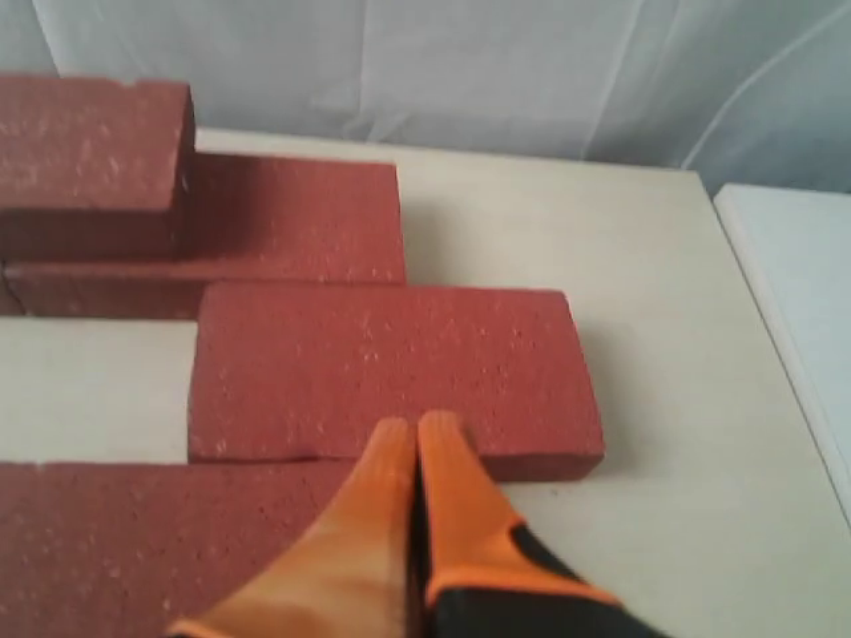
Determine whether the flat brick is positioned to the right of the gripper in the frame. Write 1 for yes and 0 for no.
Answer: 0
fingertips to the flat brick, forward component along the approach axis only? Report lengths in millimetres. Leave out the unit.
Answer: 246
